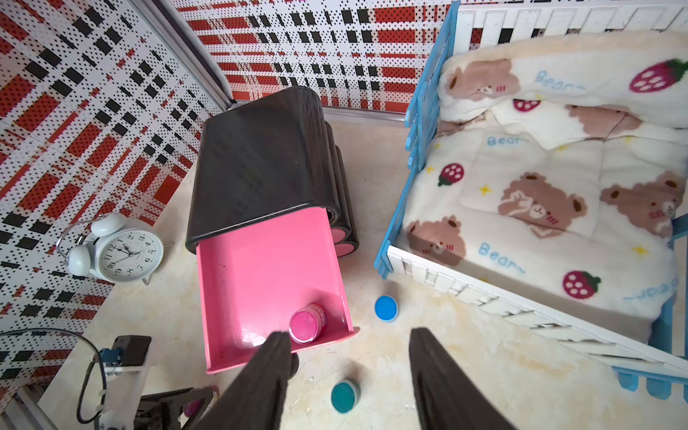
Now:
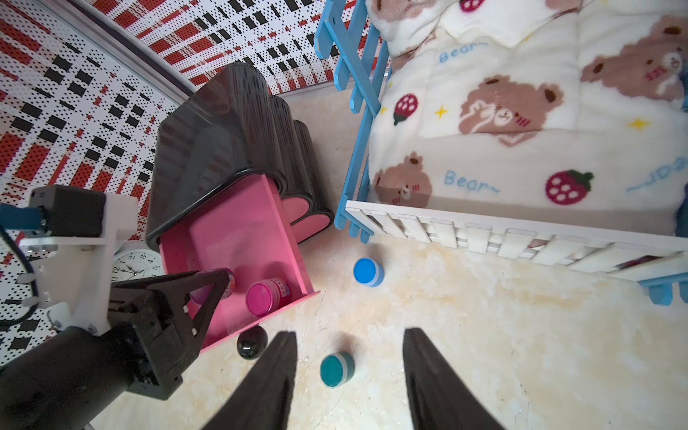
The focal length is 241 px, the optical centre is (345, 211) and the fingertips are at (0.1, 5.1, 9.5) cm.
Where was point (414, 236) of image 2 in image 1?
[435, 285]
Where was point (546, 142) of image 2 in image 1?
[569, 242]
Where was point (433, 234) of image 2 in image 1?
[455, 290]
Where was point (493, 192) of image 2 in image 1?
[519, 272]
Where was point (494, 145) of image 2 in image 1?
[526, 233]
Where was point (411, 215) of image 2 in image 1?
[450, 276]
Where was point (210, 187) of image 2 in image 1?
[268, 208]
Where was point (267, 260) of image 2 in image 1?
[310, 287]
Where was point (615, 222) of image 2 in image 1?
[611, 321]
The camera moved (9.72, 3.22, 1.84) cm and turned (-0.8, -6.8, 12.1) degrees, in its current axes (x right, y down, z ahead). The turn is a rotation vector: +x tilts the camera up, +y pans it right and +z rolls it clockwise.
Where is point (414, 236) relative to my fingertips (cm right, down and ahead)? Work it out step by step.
Match in image 1: (435, 285)
Lens distortion: small
With the camera's turn undone = (435, 285) rotated by (0.8, 6.8, -12.1) degrees = (483, 261)
Shift in x = 483 − 414 = 69 px
Pixels from centre = 483 − 345 = 138 px
Depth = (focal length × move right − pixels from centre × move ahead) / shift = (241 × 9.72 − 138 × 1.84) / 69 = (2342.52 − 253.92) / 69 = 2088.6 / 69 = 30.3 cm
Right of the camera ≈ 8.6 cm
Down from the camera ≈ 2.9 cm
Offset = (right, down, depth) − fingertips = (8.6, 2.9, 30.3) − (0.1, 5.1, 9.5) = (8.5, -2.2, 20.8) cm
Between the fingers? no
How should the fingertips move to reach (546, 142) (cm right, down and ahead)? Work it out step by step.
Match in image 1: (569, 242)
Lens distortion: small
With the camera's turn undone = (569, 242) rotated by (0.8, 6.8, -12.1) degrees = (630, 185)
Shift in x = 630 − 546 = 84 px
Pixels from centre = 630 − 345 = 285 px
Depth = (focal length × move right − pixels from centre × move ahead) / shift = (241 × 9.72 − 285 × 1.84) / 84 = (2342.52 − 524.4) / 84 = 1818.12 / 84 = 21.6 cm
Right of the camera ≈ 18.0 cm
Down from the camera ≈ -5.8 cm
Offset = (right, down, depth) − fingertips = (18.0, -5.8, 21.6) − (0.1, 5.1, 9.5) = (17.9, -10.9, 12.1) cm
Between the fingers? no
